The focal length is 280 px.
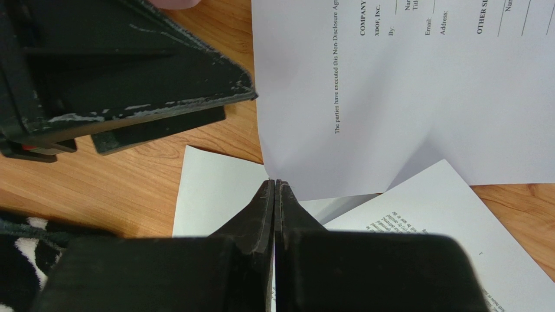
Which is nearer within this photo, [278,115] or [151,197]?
[278,115]

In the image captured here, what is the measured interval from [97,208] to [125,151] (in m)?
0.060

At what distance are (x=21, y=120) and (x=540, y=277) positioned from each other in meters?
0.322

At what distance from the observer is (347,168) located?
0.623 ft

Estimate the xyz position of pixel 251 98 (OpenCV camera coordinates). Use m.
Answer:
(-0.011, -0.027, 0.134)

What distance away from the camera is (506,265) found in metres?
0.210

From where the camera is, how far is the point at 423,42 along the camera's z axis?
0.169m

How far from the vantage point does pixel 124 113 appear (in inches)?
3.94

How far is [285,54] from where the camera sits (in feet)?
0.585

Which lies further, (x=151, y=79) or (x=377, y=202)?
(x=377, y=202)

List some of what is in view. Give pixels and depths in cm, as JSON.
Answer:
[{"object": "lifted white sheet", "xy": [391, 97], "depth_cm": 18.1}]

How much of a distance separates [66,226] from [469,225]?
1.044 feet

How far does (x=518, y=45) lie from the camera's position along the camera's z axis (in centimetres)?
16.5

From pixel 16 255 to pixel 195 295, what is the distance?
0.279 m

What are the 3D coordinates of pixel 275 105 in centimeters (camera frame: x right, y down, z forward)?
(0.1, -3.3, 18.6)

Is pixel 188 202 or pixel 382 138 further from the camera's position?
pixel 188 202

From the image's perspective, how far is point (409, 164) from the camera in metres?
0.193

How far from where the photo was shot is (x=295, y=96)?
7.27 inches
